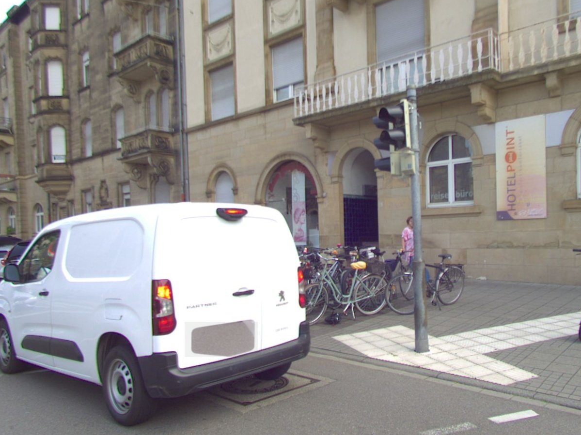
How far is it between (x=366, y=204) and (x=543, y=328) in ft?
29.9

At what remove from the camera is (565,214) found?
32.4ft

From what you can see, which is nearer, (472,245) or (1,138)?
(472,245)

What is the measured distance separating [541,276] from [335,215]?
20.0 feet

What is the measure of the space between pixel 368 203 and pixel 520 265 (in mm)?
5732

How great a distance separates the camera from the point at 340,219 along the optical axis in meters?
14.3

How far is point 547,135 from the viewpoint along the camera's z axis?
33.4ft

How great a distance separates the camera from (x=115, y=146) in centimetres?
2485

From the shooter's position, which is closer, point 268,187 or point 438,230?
point 438,230

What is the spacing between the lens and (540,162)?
10.2m

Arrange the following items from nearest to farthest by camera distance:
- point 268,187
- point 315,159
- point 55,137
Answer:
point 315,159 → point 268,187 → point 55,137

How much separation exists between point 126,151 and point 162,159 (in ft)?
6.89

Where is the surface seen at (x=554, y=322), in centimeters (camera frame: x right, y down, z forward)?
(387, 149, 675)

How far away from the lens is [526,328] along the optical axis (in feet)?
21.3

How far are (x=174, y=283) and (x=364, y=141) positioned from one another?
35.7 ft

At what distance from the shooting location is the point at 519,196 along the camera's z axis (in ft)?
34.6

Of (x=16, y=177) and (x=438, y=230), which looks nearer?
(x=438, y=230)

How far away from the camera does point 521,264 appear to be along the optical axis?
10504 mm

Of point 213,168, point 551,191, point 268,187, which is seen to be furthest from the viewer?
point 213,168

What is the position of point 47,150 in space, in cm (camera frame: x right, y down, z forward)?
(-1340, -357, 2824)

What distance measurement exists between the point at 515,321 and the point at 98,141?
23.5 metres

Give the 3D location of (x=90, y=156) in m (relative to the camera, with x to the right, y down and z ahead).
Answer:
(-10.59, -3.13, 26.91)

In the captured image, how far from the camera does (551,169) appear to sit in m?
10.1
